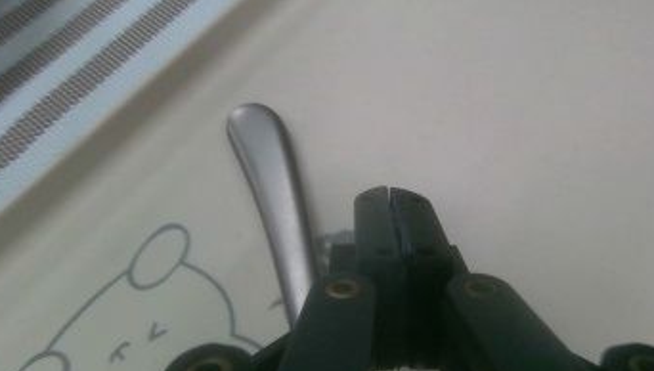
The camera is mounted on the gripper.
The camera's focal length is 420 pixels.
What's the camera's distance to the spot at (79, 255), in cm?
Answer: around 12.9 centimeters
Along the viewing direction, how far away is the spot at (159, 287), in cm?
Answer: around 12.4 centimeters
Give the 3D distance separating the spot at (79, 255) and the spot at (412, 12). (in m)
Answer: around 0.141 meters
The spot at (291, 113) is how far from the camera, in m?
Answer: around 0.144 meters
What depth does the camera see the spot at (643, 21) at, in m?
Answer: around 0.153 meters
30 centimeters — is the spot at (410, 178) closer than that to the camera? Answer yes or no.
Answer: yes
